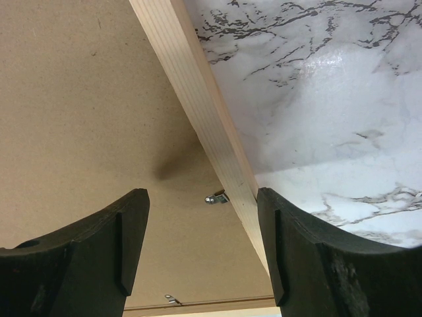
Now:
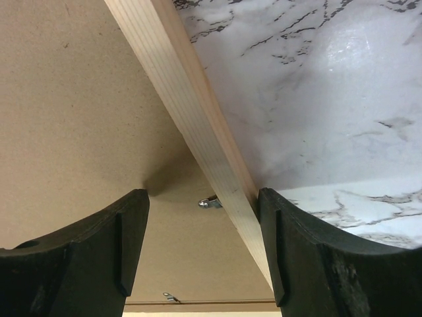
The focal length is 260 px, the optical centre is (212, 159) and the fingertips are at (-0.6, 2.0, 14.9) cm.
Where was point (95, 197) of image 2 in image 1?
[106, 196]
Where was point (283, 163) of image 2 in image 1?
[278, 170]
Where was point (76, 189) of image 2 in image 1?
[88, 188]
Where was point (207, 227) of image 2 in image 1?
[212, 223]
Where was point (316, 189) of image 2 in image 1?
[306, 192]
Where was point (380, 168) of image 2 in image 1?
[359, 172]
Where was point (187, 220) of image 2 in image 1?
[193, 217]
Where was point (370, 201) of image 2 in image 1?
[352, 202]
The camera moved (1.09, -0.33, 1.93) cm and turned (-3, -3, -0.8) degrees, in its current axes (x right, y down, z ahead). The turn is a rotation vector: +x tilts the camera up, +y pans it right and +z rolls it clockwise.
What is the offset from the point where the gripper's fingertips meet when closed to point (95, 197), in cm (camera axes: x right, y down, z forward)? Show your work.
In image 1: (106, 196)
Lens distortion: small
Without the rotation = (106, 196) rotated by (3, 3, 0.8) degrees = (122, 180)
Disparity in x = 122 - 95 = 27 px
Pixels from centre = 122 - 212 = -90 px
Depth = (focal length · move right - pixels from centre · move ahead) / disparity = (260 · 1.09 - (-90) · 1.93) / 27 = (283.4 - (-173.7)) / 27 = 457.1 / 27 = 16.9 cm
Right of the camera = (x - centre x) · depth / focal length = (95 - 212) · 16.9 / 260 = -7.6 cm
Down from the camera = (y - centre y) · depth / focal length = (197 - 159) · 16.9 / 260 = 2.5 cm
Offset = (right, down, depth) - fingertips = (-7.6, 2.5, 16.9) - (-0.6, 2.0, 14.9) = (-7.0, 0.5, 2.0) cm
Is that point where the fingertips would close? no
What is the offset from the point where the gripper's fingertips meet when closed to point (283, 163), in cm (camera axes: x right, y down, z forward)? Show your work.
In image 1: (278, 170)
Lens distortion: small, but there's too little parallax to triangulate reliably
Depth ≈ 14.0 cm
Right of the camera = (x - centre x) · depth / focal length = (283 - 212) · 14.0 / 260 = 3.8 cm
Down from the camera = (y - centre y) · depth / focal length = (163 - 159) · 14.0 / 260 = 0.2 cm
Offset = (right, down, depth) - fingertips = (3.8, 0.2, 14.0) - (-0.6, 2.0, 14.9) = (4.4, -1.8, -0.9) cm
Is that point where the fingertips would close? maybe
